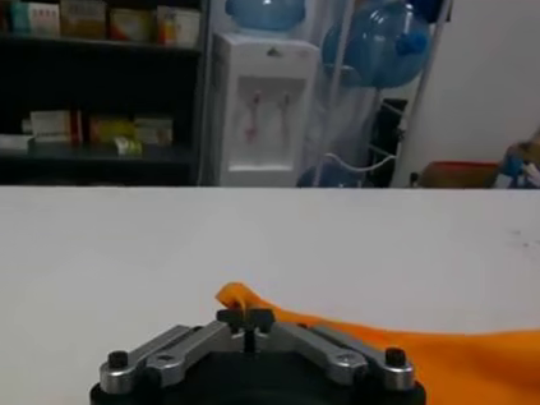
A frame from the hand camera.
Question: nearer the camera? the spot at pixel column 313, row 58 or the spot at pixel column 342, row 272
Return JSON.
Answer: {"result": "spot at pixel column 342, row 272"}

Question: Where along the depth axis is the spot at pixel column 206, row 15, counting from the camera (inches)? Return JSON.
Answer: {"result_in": 52.4}

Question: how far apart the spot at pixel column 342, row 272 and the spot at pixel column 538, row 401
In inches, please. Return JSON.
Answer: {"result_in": 7.2}

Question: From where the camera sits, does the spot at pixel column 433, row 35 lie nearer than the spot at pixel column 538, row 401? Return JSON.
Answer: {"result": false}

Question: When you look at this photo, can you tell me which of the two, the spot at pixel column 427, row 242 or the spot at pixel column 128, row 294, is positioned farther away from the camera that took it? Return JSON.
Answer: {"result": "spot at pixel column 427, row 242"}

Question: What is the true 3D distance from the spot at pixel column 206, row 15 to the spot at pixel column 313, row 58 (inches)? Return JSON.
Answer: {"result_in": 14.3}

